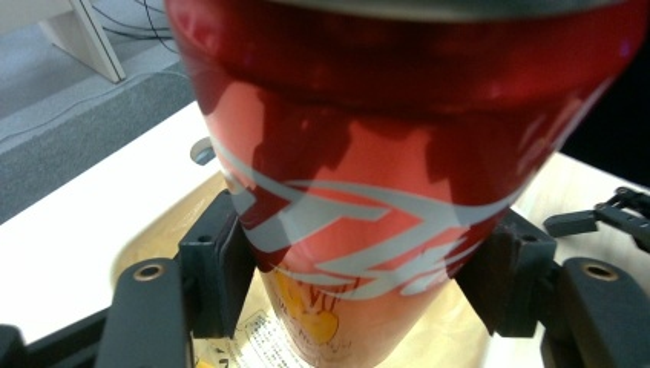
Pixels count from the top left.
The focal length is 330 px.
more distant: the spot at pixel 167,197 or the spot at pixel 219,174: spot at pixel 167,197
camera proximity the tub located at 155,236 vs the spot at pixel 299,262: spot at pixel 299,262
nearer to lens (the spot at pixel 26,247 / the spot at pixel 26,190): spot at pixel 26,247
